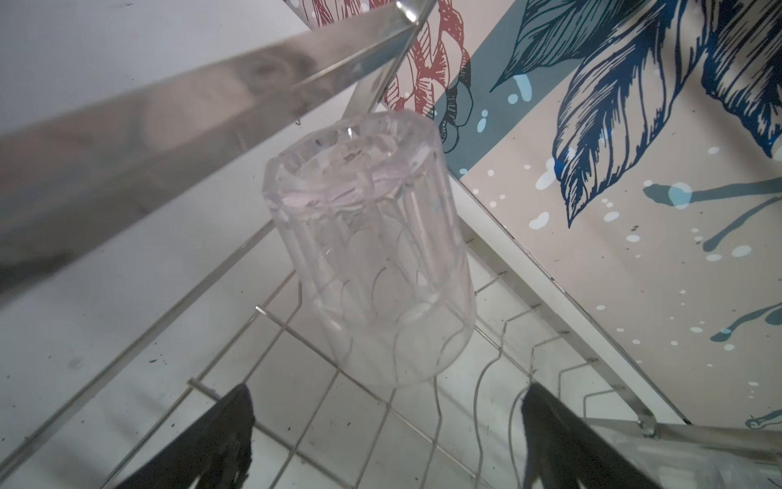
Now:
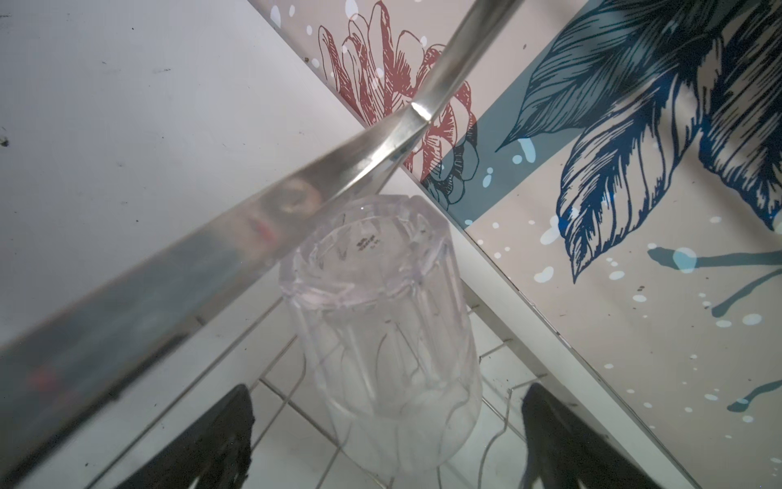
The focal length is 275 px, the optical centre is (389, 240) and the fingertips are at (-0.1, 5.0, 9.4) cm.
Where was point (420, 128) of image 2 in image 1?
[404, 29]
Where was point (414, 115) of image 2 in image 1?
[396, 14]
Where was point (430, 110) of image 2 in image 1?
[413, 13]
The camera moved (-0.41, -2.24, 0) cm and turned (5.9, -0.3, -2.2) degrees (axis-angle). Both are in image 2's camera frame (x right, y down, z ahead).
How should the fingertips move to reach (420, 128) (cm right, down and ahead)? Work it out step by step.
In image 1: (404, 29)
Lens distortion: small
Without the rotation = (404, 29) rotated by (-5.9, 0.3, 2.2) degrees = (411, 71)
Disparity in y = 71 − 128 = -57 px
Pixels from centre = 71 − 240 = -169 px
Depth = (focal length × move down − pixels from centre × move ahead) / disparity = (275 × (-2.24) − (-169) × 0) / (-57) = (-616 − 0) / (-57) = -616 / (-57) = 10.8 cm
Right of the camera ≈ 1.2 cm
Down from the camera ≈ -4.1 cm
From the fingertips = (right, down, depth) − fingertips = (1.2, -4.1, 10.8) − (-0.1, 5.0, 9.4) = (1.3, -9.1, 1.4) cm
Is that point where the fingertips would close? no
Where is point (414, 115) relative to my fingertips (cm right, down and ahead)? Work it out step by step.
In image 1: (396, 14)
Lens distortion: small
Without the rotation = (396, 14) rotated by (-5.9, 0.3, 2.2) degrees = (404, 58)
Disparity in y = 58 − 115 = -57 px
Pixels from centre = 58 − 240 = -182 px
Depth = (focal length × move down − pixels from centre × move ahead) / disparity = (275 × (-2.24) − (-182) × 0) / (-57) = (-616 − 0) / (-57) = -616 / (-57) = 10.8 cm
Right of the camera ≈ 1.0 cm
Down from the camera ≈ -4.6 cm
From the fingertips = (right, down, depth) − fingertips = (1.0, -4.6, 10.8) − (-0.1, 5.0, 9.4) = (1.1, -9.6, 1.4) cm
Is that point where the fingertips would close? no
